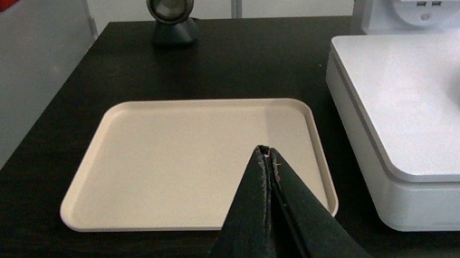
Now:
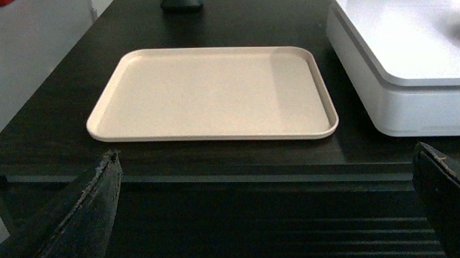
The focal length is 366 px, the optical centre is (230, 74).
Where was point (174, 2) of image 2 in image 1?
[165, 38]
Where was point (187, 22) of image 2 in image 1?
[179, 61]
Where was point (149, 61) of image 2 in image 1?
[135, 116]
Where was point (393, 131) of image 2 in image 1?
[399, 226]
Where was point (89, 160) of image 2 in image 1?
[61, 257]
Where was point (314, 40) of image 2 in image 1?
[314, 83]
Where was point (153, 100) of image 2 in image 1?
[136, 171]
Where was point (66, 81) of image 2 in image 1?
[45, 142]
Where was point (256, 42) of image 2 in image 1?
[251, 88]
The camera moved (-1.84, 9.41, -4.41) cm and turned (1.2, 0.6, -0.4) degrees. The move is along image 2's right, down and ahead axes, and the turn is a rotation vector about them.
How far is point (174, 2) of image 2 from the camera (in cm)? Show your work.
Match in image 1: (165, 38)
Lens distortion: small
Corrected for the turn = (165, 38) rotated by (-1.2, -0.6, 0.4) degrees = (161, 45)
Shift in y = 45 - 2 = 43 px
Pixels from centre = 45 - 74 = -29 px
Depth = (focal length * move down - pixels from centre * move ahead) / shift = (366 * 9.41 - (-29) * (-4.41)) / 43 = (3444.06 - 127.89) / 43 = 3316.17 / 43 = 77.1 cm
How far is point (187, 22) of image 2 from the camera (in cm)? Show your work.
Match in image 1: (179, 61)
Lens distortion: small
Corrected for the turn = (179, 61) rotated by (-1.2, -0.6, 0.4) degrees = (175, 68)
Shift in y = 68 - 22 = 46 px
Pixels from centre = 68 - 74 = -6 px
Depth = (focal length * move down - pixels from centre * move ahead) / shift = (366 * 9.41 - (-6) * (-4.41)) / 46 = (3444.06 - 26.46) / 46 = 3417.6 / 46 = 74.3 cm
